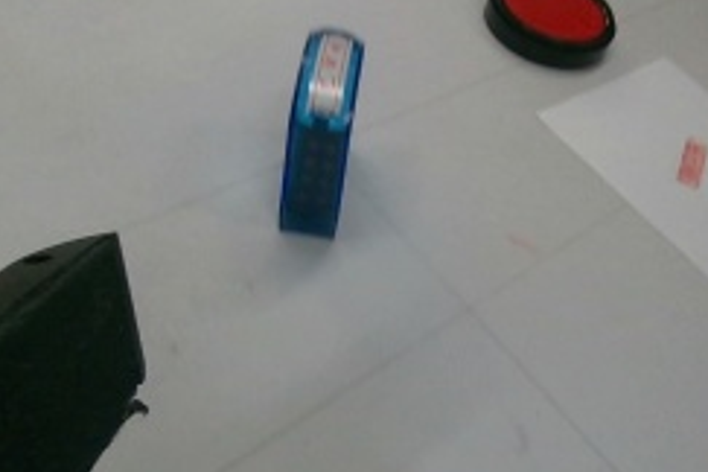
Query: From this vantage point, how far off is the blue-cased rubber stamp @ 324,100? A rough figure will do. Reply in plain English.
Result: 200 millimeters.
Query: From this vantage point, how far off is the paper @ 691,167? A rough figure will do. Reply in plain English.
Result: 301 millimeters.
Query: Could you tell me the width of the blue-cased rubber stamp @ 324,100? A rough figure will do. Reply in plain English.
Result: 19 millimeters
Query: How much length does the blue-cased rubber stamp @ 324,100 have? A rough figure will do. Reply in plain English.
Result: Looks like 70 millimeters.
